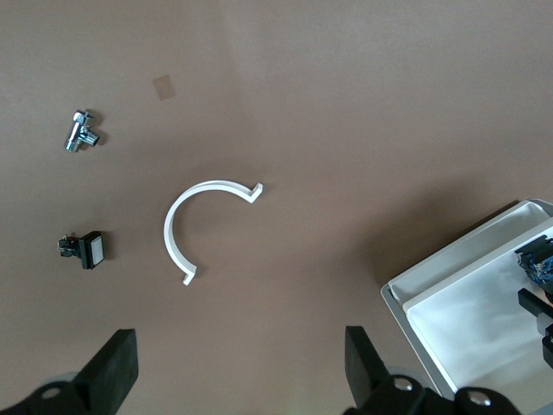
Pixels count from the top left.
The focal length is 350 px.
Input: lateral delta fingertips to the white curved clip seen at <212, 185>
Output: Left: 6.6 cm
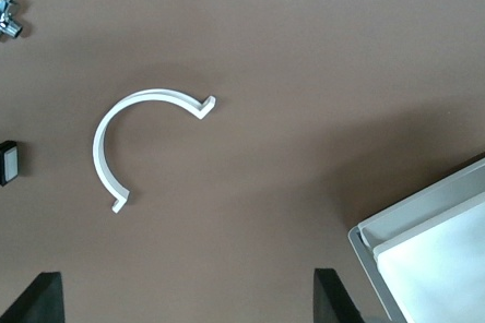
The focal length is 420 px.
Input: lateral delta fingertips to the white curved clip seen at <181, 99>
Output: Left: 3.3 cm
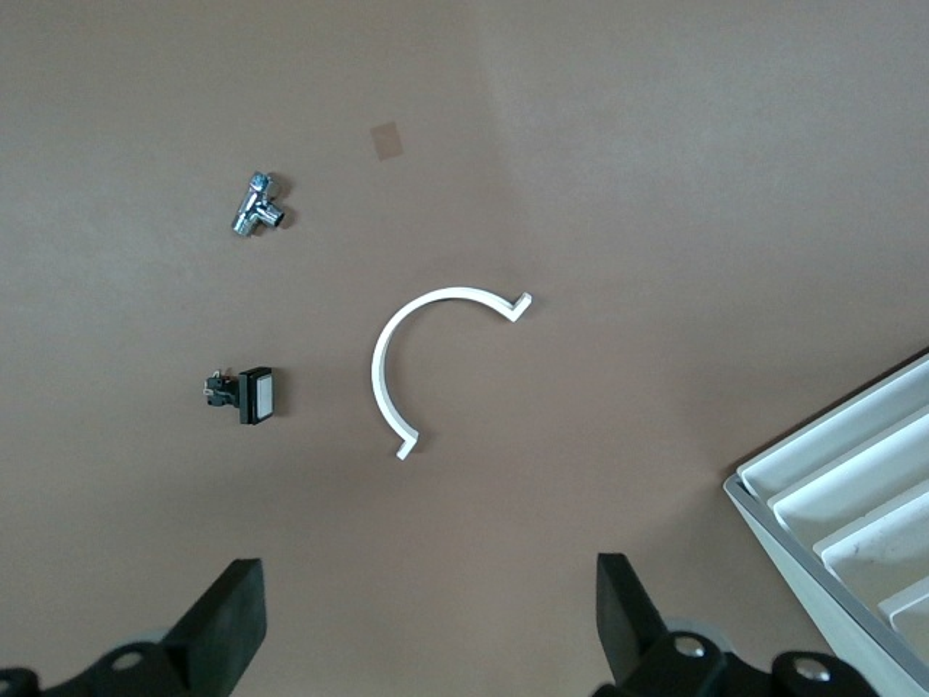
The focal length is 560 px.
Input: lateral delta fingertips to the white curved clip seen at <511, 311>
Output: Right: 4.8 cm
